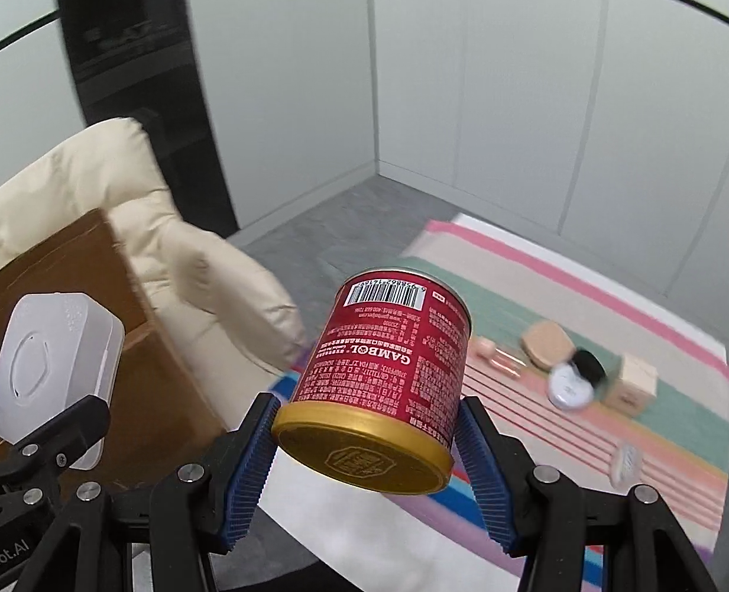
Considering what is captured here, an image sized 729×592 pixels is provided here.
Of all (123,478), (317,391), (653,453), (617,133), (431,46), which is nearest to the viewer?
(317,391)

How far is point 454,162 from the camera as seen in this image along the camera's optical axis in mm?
1367

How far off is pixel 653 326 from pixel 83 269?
84.3 centimetres

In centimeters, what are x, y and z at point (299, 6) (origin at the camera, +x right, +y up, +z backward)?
(-22.3, 100.2, -95.3)

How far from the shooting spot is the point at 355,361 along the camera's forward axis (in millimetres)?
100

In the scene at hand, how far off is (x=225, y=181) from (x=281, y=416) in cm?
123.2

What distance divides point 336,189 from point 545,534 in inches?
63.70

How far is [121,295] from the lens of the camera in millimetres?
475

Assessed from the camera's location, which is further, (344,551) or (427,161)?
(427,161)

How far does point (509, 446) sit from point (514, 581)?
0.28 metres

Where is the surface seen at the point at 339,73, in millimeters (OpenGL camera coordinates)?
(-99, 876, -1244)

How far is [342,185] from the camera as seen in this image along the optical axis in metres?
1.59

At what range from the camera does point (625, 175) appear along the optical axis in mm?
882

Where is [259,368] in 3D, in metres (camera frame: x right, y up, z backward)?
(-0.142, -0.097, -0.472)

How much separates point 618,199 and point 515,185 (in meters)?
0.39

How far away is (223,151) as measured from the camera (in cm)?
108.8

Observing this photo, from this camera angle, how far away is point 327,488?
0.31 metres

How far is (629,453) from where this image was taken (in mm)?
289

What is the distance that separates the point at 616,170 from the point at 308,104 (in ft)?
3.61

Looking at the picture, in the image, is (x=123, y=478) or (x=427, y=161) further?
(x=427, y=161)

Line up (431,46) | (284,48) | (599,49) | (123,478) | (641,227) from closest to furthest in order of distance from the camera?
(123,478)
(599,49)
(641,227)
(284,48)
(431,46)

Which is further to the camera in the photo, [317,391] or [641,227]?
[641,227]

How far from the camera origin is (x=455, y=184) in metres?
1.42
